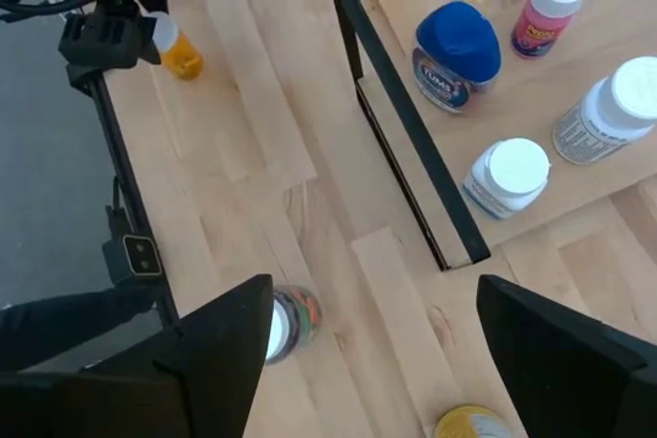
(1) What's the approach distance from the fingertips to the white cap near (520,164) in inches? Answer in a sentence.
Solution: The axial distance from the jaws to the white cap near (520,164) is 7 in.
(2) How much left-right adjustment before the fingers are lined up with the white cap near (520,164) in inches? Answer in a sentence.
Solution: Measured left/right from the fingertips, the white cap near (520,164) sits 4 in to the right.
(3) Find the distance between the white bottle near (635,96) and the camera. (Unit: inches) Answer in a sentence.
Solution: Seen from the camera, the white bottle near (635,96) lies at a depth of 10 in.
(4) Is the white bottle near (635,96) left or right of the gripper, and by how much in inches? Answer in a sentence.
Solution: With respect to the gripper tips, the lateral displacement of the white bottle near (635,96) is 7 in to the right.
